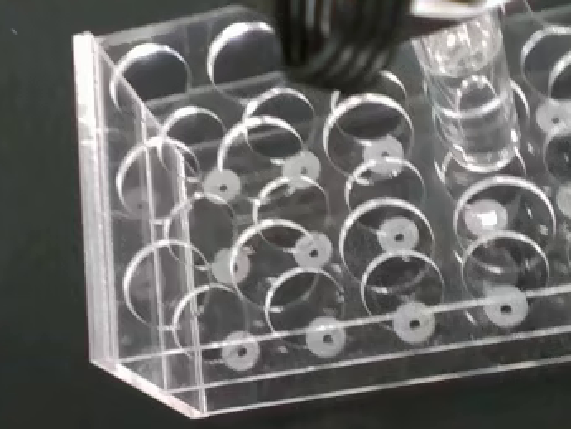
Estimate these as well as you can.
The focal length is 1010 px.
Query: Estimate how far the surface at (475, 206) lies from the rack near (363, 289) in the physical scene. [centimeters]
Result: about 3.7 centimeters
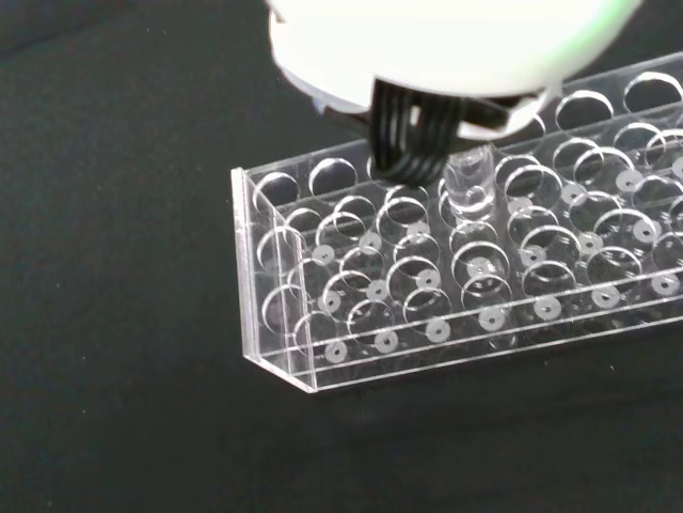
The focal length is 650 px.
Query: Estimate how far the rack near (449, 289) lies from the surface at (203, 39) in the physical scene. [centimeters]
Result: about 21.8 centimeters
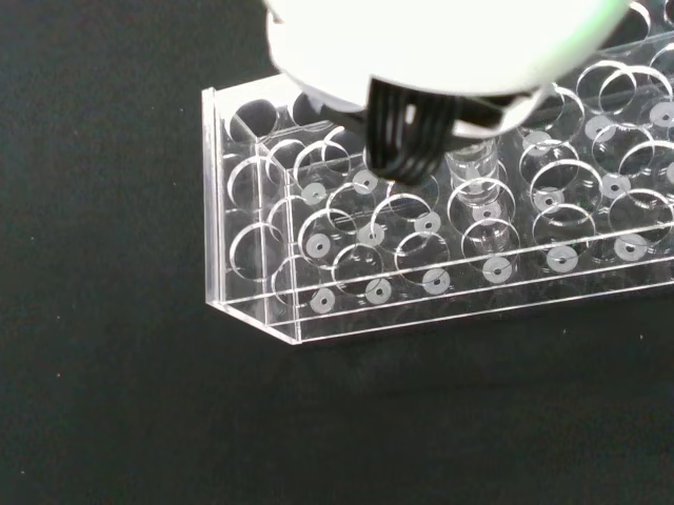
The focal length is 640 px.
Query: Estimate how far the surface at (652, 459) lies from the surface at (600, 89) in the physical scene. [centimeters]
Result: about 13.9 centimeters
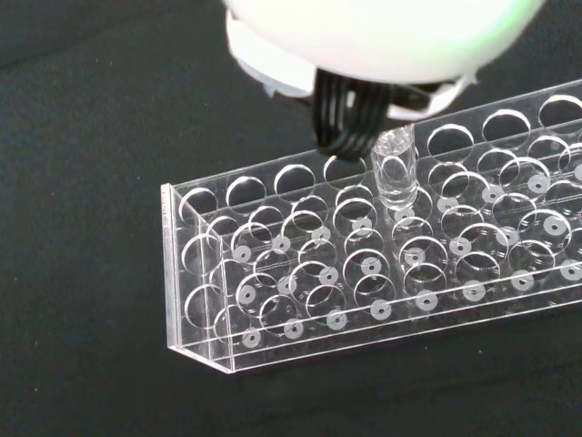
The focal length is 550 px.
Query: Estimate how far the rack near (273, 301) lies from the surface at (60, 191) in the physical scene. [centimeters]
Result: about 17.1 centimeters
